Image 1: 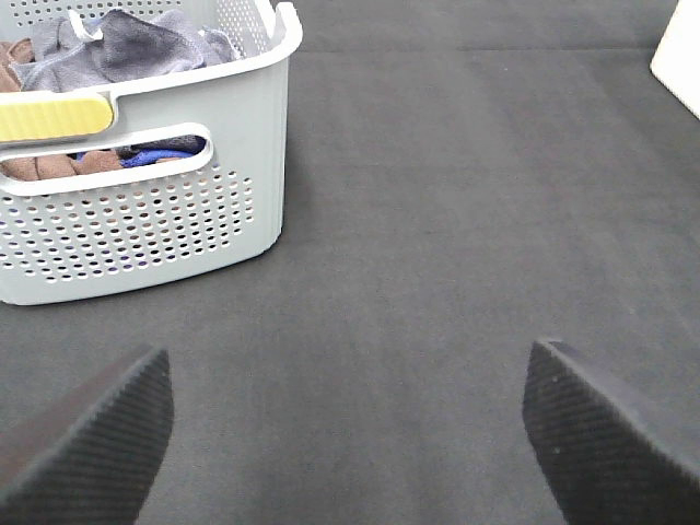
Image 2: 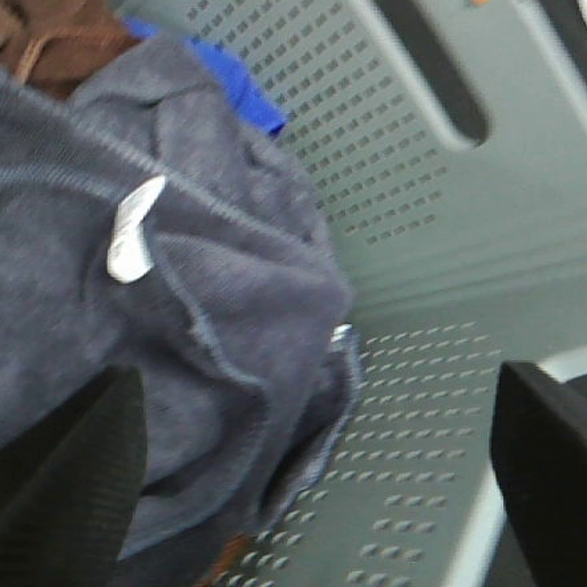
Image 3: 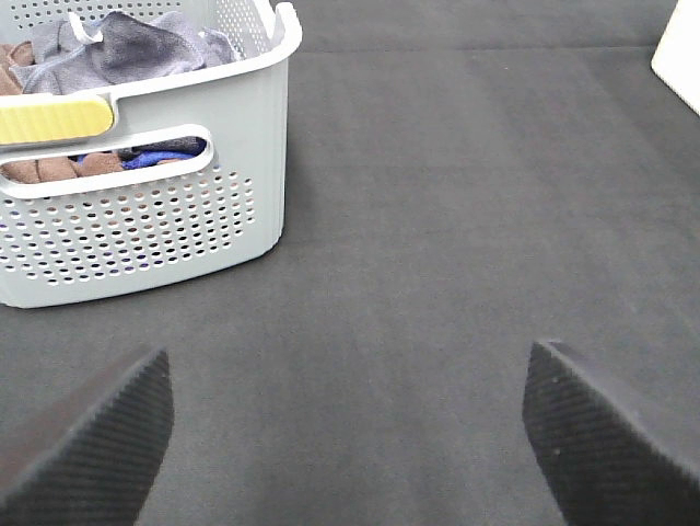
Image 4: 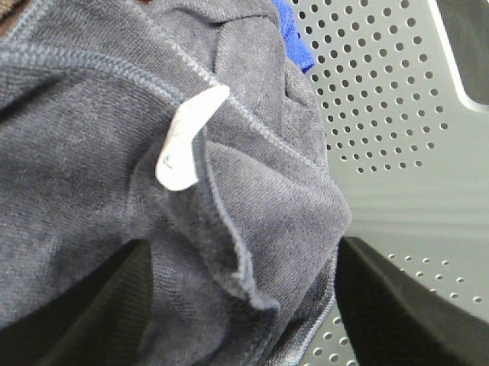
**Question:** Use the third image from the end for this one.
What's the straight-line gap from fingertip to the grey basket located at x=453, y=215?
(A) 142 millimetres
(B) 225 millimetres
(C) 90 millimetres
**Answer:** B

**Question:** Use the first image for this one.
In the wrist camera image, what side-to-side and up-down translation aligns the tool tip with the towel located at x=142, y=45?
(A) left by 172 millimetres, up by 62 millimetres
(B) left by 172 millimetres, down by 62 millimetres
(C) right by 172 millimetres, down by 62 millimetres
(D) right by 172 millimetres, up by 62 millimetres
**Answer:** A

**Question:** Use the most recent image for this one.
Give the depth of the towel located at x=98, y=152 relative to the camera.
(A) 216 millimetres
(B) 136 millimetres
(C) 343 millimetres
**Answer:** B

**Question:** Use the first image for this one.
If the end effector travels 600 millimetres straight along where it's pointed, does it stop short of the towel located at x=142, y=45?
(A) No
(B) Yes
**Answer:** A

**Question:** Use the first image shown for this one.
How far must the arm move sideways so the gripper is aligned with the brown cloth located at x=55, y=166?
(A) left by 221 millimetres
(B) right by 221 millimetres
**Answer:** A

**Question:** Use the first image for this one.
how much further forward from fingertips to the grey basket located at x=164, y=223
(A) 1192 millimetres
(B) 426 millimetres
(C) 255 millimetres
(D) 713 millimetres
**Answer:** C

